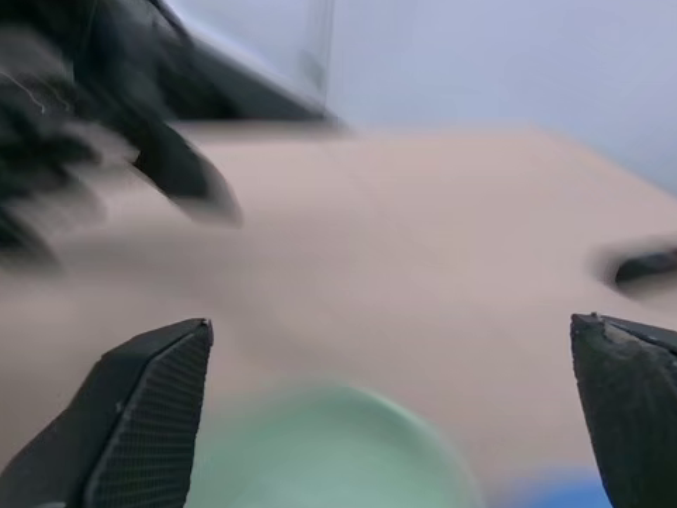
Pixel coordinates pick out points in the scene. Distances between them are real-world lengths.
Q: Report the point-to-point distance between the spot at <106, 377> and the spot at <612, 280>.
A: 48 cm
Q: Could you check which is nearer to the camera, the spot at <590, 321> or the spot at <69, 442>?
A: the spot at <69, 442>
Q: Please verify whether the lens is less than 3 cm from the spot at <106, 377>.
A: no
